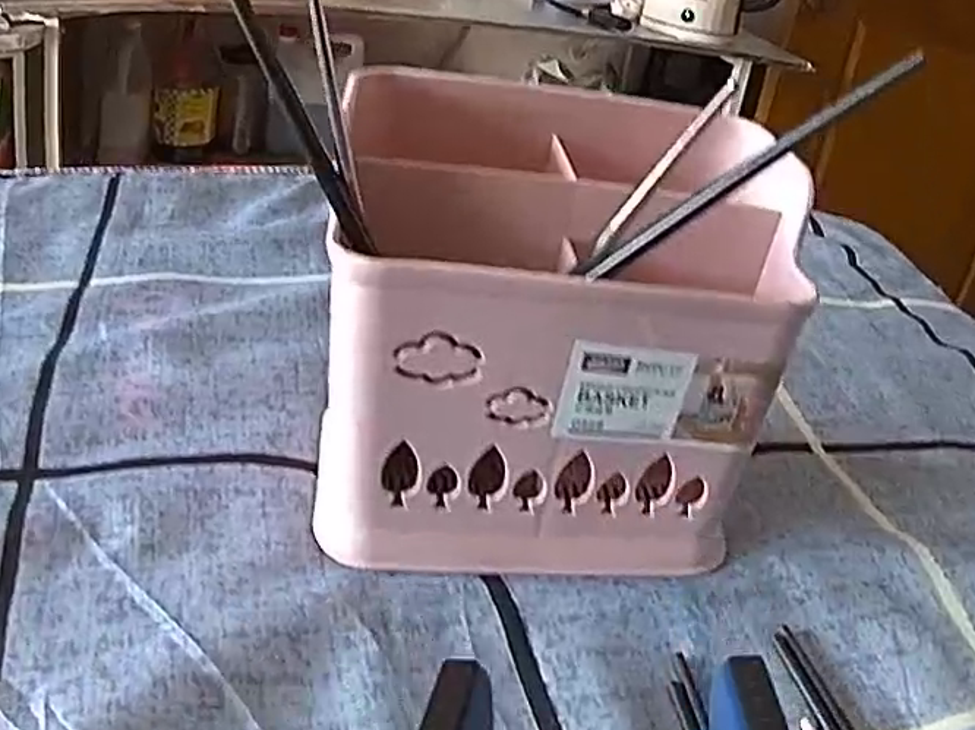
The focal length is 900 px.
How much is the width of the pink utensil basket at 557,385 (cm)? 13.9 cm wide.
